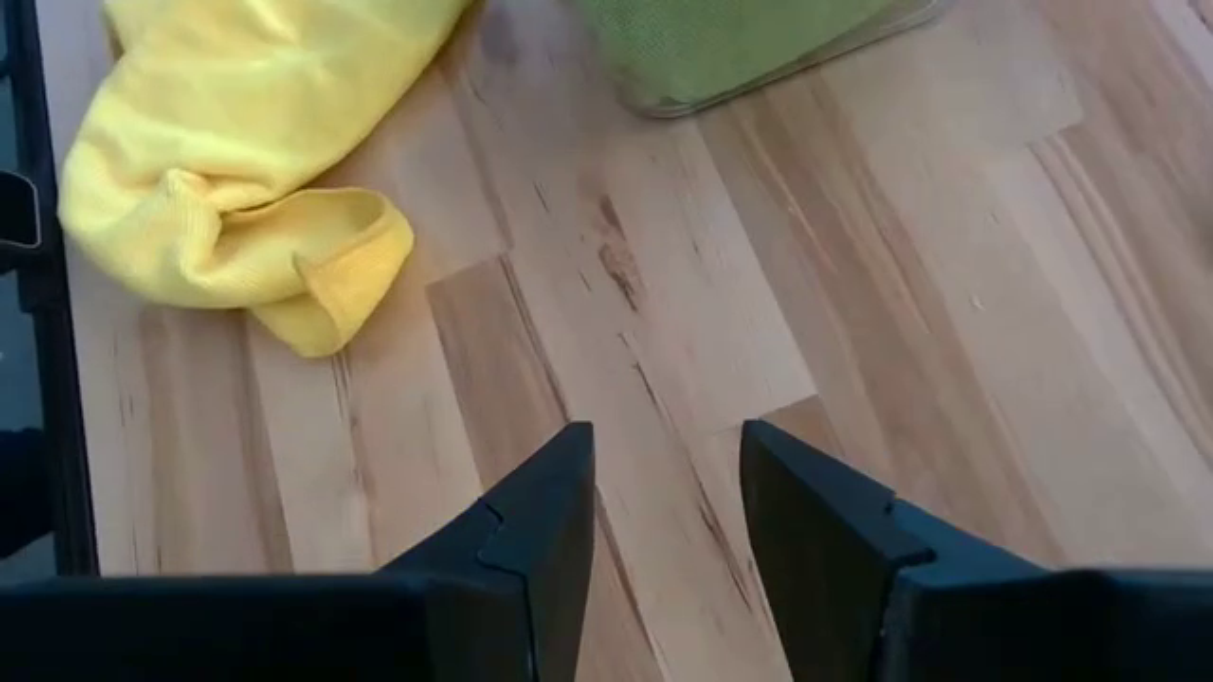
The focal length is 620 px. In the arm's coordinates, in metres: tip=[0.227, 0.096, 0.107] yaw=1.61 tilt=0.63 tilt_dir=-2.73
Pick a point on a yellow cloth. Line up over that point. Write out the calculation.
Yellow cloth: pixel (254, 84)
Spot straight below the gripper: (732, 466)
Error right in the image: about -0.202 m
Error up in the image: about 0.167 m
Image right, in the arm's axes = (cos(yaw), sin(yaw)) = (cos(1.61), sin(1.61)) = (-0.039, 0.999)
Image up, in the arm's axes = (-sin(yaw), cos(yaw)) = (-0.999, -0.039)
Move = error right * image right + error up * image up = -0.202 * (-0.039, 0.999) + 0.167 * (-0.999, -0.039) = (-0.159, -0.208) m
New position = tip + move = (0.227, 0.096) + (-0.159, -0.208) = (0.068, -0.112) m
Length of the move = sqrt((-0.159)^2 + (-0.208)^2) = 0.262 m
Already lined up (within 0.02 m)? 0.262 >= 0.02, so no
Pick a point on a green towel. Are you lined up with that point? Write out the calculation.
Green towel: pixel (688, 48)
Spot straight below the gripper: (732, 466)
Error right in the image: about -0.006 m
Error up in the image: about 0.140 m
Image right, in the arm's axes = (cos(yaw), sin(yaw)) = (cos(1.61), sin(1.61)) = (-0.039, 0.999)
Image up, in the arm's axes = (-sin(yaw), cos(yaw)) = (-0.999, -0.039)
Move = error right * image right + error up * image up = -0.006 * (-0.039, 0.999) + 0.140 * (-0.999, -0.039) = (-0.140, -0.011) m
New position = tip + move = (0.227, 0.096) + (-0.140, -0.011) = (0.087, 0.085) m
Length of the move = sqrt((-0.140)^2 + (-0.011)^2) = 0.140 m
Lined up (within 0.02 m)? 0.140 >= 0.02, so no
